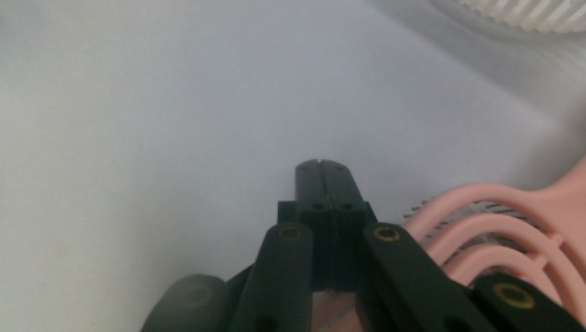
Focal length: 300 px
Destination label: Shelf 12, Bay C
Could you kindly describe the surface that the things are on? They are on a plain, pale surface that looks white or light grey.
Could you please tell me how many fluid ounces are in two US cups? 16 US fluid ounces
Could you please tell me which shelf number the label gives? Shelf 12
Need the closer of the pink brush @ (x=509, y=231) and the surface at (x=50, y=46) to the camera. Looking at the pink brush @ (x=509, y=231) and the surface at (x=50, y=46), the camera sits closer to the pink brush @ (x=509, y=231).
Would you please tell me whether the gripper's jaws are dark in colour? Yes, the gripper's jaws are dark.
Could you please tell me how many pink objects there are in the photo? There is one pink object.
